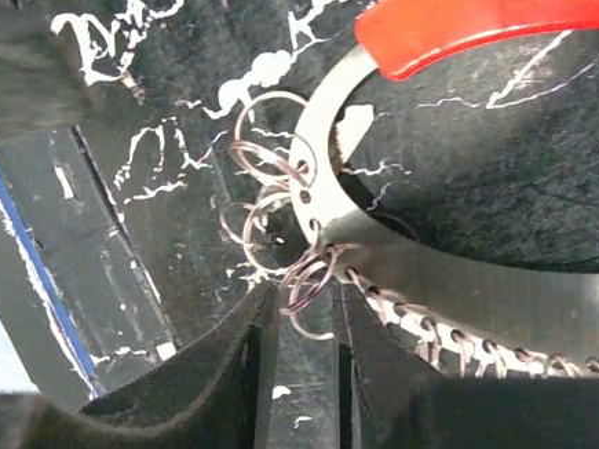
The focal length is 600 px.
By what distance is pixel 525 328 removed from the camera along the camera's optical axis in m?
0.141

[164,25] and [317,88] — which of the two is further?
[164,25]

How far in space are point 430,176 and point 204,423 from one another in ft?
0.298

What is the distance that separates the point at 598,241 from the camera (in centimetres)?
12.6

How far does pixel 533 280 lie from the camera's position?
136mm

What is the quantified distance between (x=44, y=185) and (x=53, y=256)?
3.3cm

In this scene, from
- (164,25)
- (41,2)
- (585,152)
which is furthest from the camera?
(41,2)

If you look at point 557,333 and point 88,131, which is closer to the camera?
point 557,333

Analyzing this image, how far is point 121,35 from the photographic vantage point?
7.46 inches

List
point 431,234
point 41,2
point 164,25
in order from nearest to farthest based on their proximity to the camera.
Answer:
1. point 431,234
2. point 164,25
3. point 41,2

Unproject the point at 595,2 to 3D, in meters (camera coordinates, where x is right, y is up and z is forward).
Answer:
(0.055, 0.042, 0.108)

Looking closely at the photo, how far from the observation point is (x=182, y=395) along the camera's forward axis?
7.9cm

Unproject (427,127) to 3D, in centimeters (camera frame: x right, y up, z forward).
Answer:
(3.1, 2.3, 14.1)

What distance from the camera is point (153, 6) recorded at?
0.178m

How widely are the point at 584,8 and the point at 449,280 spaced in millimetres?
69

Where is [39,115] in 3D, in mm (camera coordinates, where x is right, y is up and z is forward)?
(-25, 10, 58)

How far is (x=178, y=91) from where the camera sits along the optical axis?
0.184 meters

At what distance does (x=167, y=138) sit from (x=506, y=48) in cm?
11.0

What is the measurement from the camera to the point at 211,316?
0.212 metres

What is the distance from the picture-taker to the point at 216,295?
0.206 m

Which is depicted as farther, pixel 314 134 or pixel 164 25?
pixel 164 25

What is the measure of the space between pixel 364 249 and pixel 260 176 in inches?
1.53

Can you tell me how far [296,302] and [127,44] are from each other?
96mm
